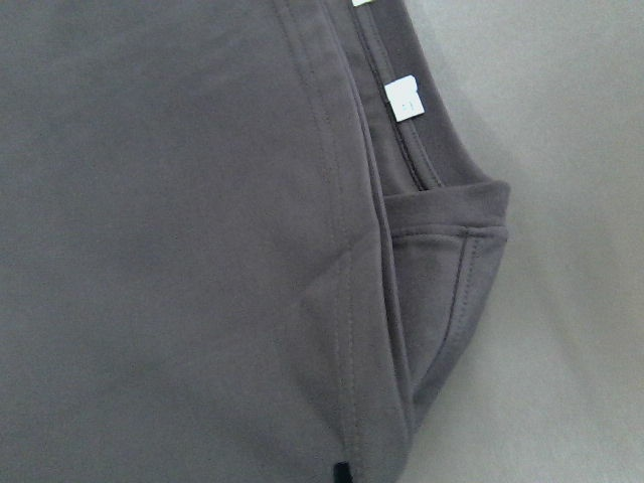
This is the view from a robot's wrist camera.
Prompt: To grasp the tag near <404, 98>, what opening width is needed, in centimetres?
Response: 1.2 cm

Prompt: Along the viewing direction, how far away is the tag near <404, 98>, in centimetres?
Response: 20.3 cm

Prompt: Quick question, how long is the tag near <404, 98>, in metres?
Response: 0.018 m

